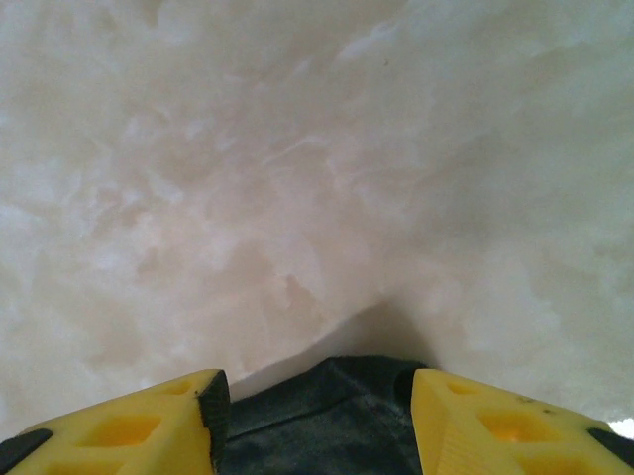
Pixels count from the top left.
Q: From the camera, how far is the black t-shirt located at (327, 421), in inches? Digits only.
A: 5.3
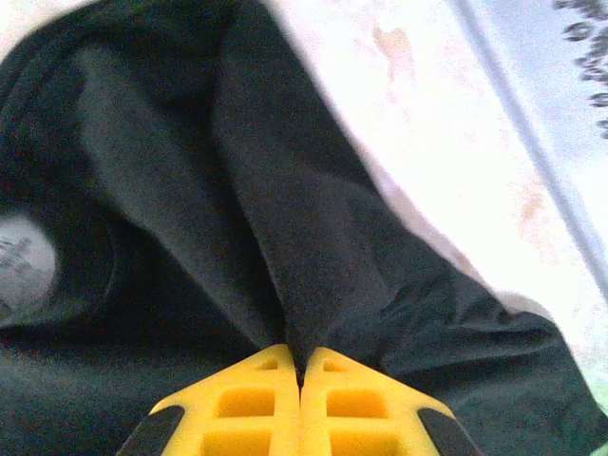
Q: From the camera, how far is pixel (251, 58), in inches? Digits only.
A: 7.6
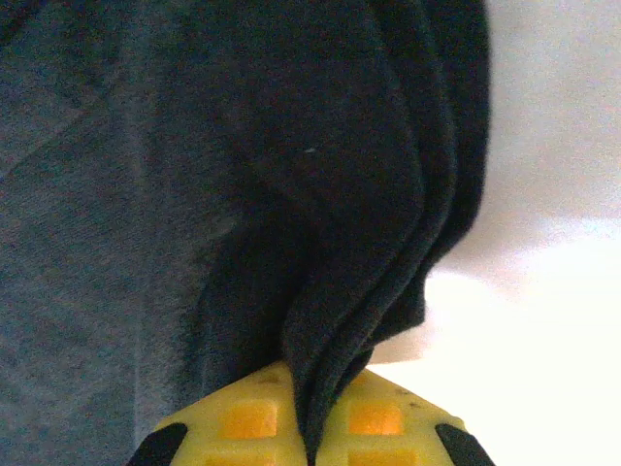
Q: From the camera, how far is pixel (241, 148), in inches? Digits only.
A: 3.1
